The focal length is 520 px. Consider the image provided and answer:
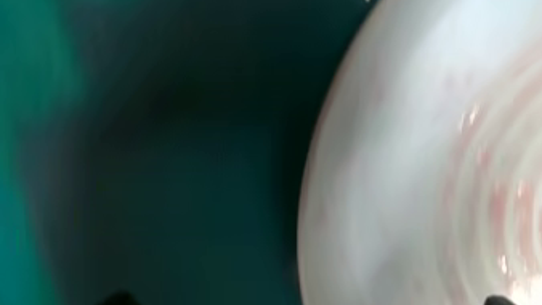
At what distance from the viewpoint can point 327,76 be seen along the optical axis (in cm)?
13.1

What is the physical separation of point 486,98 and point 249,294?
0.273ft

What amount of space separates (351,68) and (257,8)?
2.8cm

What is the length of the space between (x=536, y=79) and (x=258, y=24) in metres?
0.071

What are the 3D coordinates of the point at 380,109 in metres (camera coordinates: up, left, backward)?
(0.011, -0.028, -0.130)

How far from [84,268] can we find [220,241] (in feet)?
0.128

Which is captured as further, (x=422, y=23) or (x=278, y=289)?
(x=278, y=289)

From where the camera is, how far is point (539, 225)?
13.4 centimetres

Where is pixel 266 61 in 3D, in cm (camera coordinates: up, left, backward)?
(2.3, 0.1, -13.1)

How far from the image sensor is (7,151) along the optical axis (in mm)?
143

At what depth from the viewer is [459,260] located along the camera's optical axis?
0.452 feet

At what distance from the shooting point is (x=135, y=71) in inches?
5.29

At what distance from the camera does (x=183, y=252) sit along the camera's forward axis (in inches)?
5.77

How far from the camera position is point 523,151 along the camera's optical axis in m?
0.130

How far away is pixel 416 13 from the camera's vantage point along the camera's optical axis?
0.405 feet

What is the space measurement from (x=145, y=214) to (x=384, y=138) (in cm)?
6.7

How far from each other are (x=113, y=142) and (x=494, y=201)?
10.2 cm

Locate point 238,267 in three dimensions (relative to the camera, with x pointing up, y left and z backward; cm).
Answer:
(-3.2, 0.9, -14.7)

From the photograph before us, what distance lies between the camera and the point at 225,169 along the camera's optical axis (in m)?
0.140
